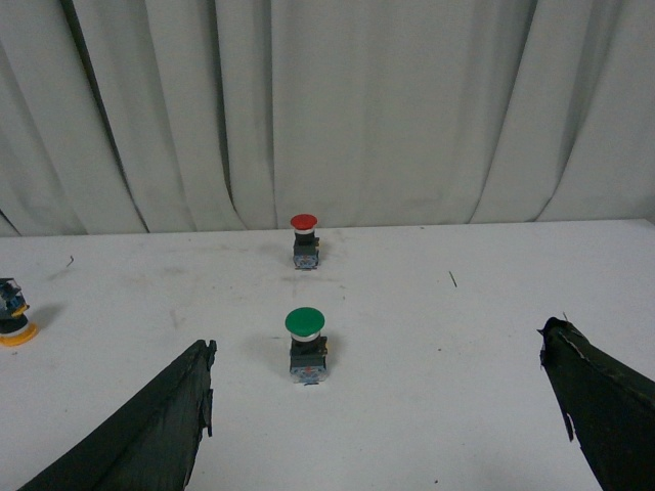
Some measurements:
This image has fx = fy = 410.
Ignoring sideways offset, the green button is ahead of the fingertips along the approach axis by nine inches.
